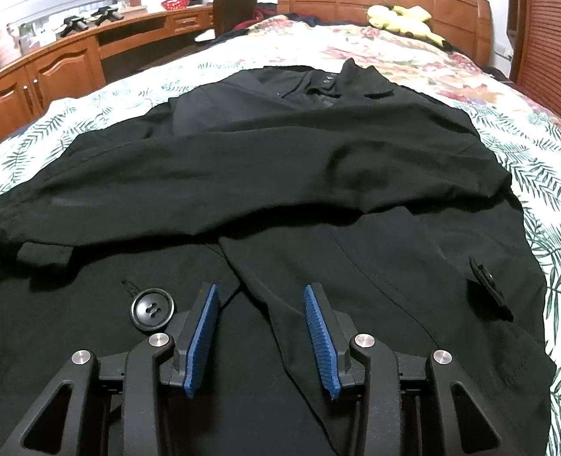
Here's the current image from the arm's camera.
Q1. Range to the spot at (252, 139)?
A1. Maybe 7.1 in.

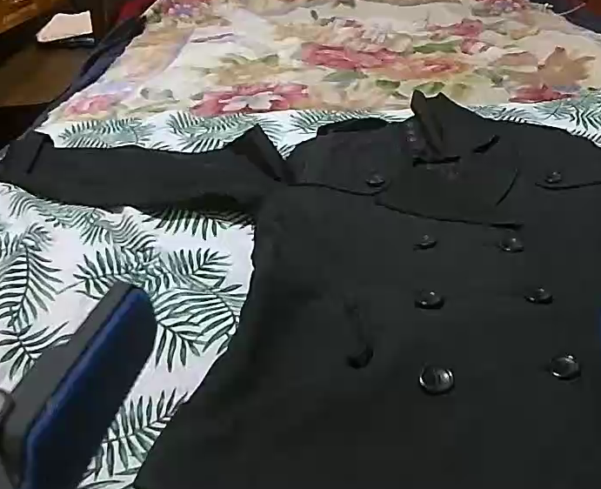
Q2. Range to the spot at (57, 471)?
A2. Maybe 3.1 in.

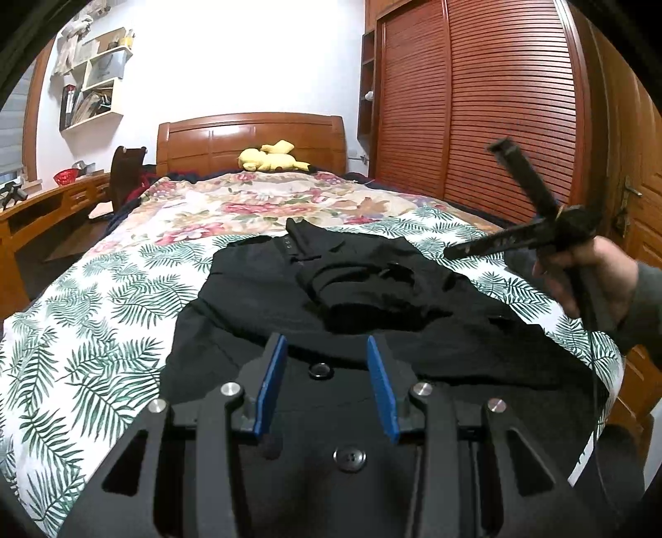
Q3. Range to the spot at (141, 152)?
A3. Maybe 42.6 in.

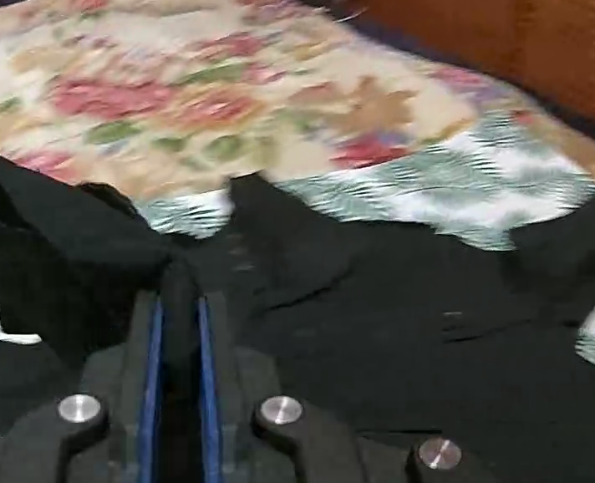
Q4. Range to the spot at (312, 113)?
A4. Maybe 33.4 in.

